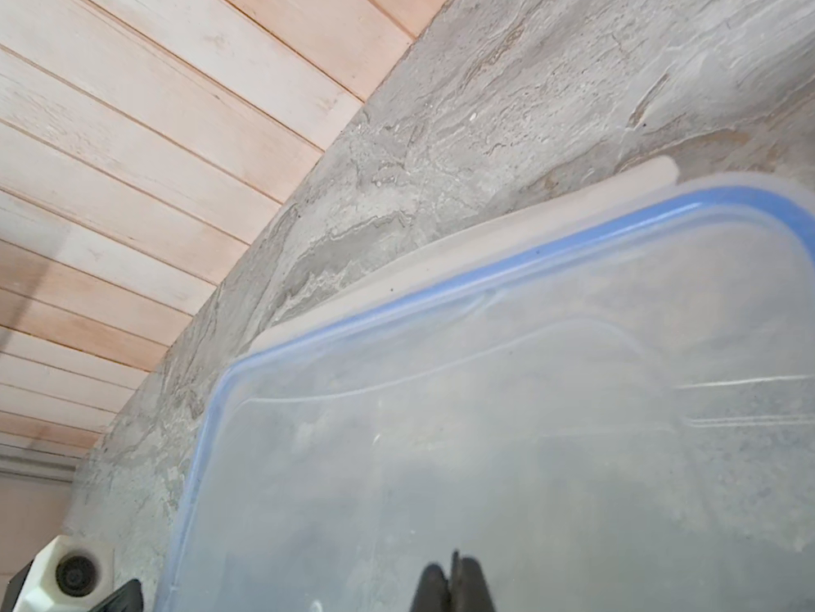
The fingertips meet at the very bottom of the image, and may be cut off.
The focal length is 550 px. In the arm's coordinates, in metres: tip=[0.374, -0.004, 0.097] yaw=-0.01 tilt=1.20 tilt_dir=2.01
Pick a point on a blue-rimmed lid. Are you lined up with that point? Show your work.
Blue-rimmed lid: at (605, 415)
Where the gripper would land if lowered straight down: (716, 609)
Gap right in the image ≈ -0.028 m
Gap up in the image ≈ 0.057 m
Image right, in the arm's axes = (cos(yaw), sin(yaw)) = (cos(-0.01), sin(-0.01)) = (1.000, -0.010)
Image up, in the arm's axes = (-sin(yaw), cos(yaw)) = (0.010, 1.000)
Move = gap right × image right + gap up × image up = -0.028 × (1.000, -0.010) + 0.057 × (0.010, 1.000) = (-0.027, 0.057) m
New position = tip + move = (0.374, -0.004) + (-0.027, 0.057) = (0.347, 0.053) m
Distance to move = √((-0.027)² + 0.057²) = 0.063 m
Lined up (within 0.02 m)? 0.063 ≥ 0.02, so no
